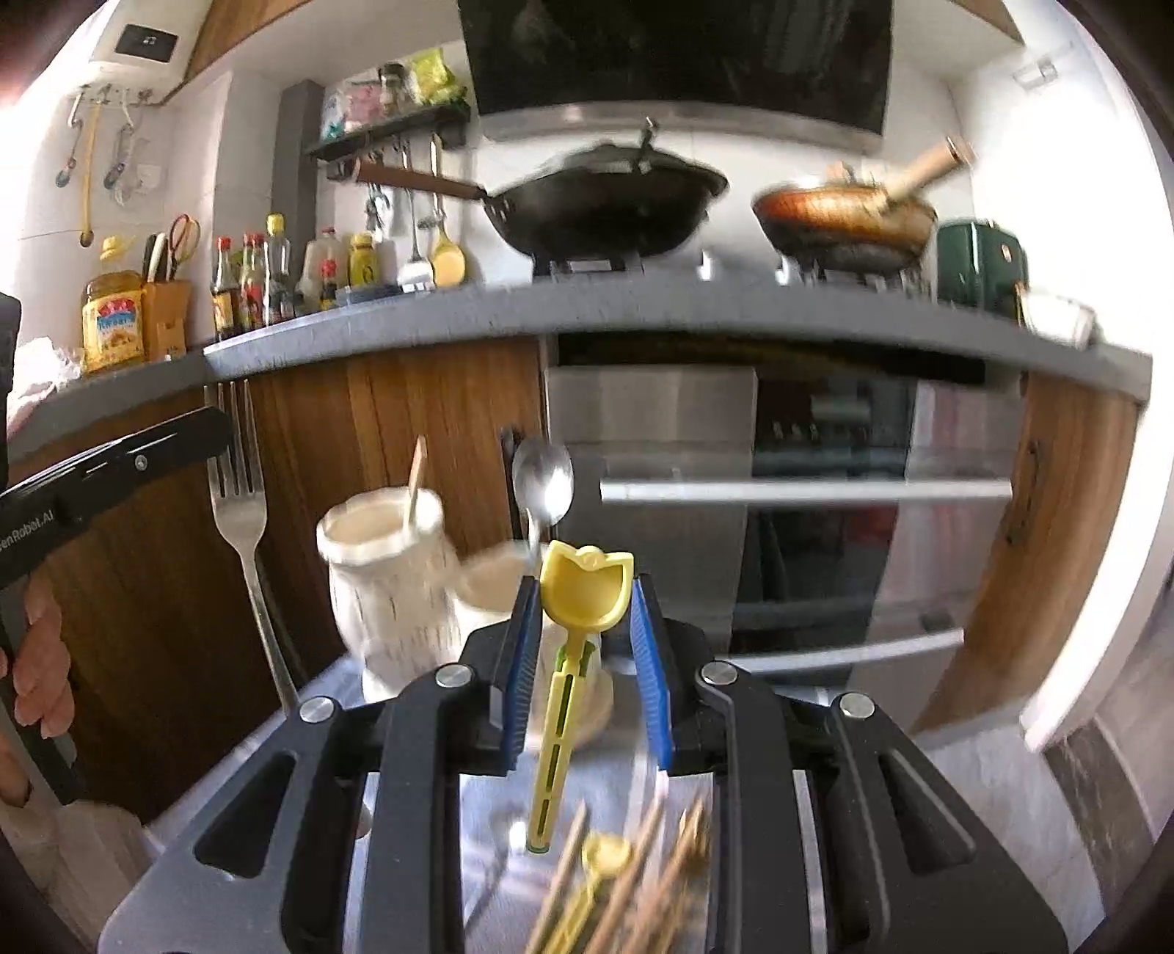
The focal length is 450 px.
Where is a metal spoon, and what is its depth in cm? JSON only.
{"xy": [544, 475], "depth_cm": 28.7}
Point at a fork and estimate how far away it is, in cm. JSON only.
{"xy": [234, 475], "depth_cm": 13.6}
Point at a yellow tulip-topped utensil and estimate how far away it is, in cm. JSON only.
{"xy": [585, 584], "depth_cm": 12.6}
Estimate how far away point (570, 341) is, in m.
0.444
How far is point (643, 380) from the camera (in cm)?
41.0
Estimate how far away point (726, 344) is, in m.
0.442
